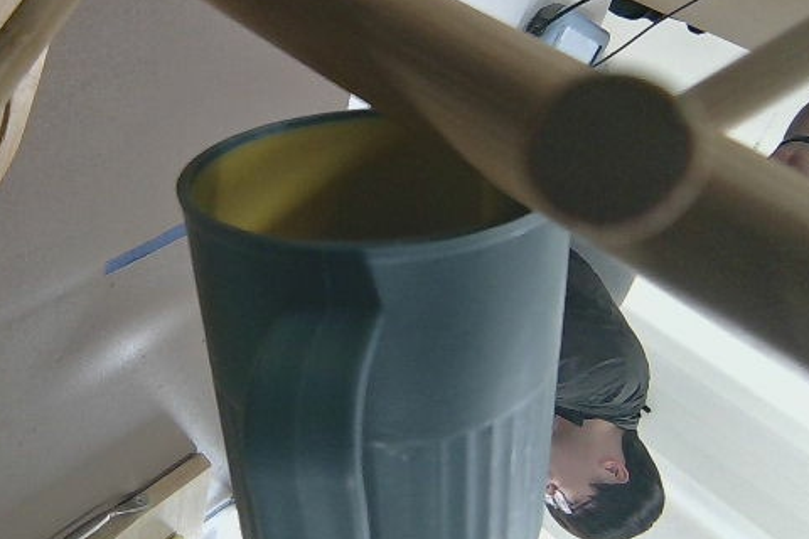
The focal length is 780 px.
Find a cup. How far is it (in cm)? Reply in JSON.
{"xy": [381, 295], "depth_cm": 13.1}
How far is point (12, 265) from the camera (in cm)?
38.4
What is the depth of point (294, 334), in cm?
13.6
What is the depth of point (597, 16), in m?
1.064
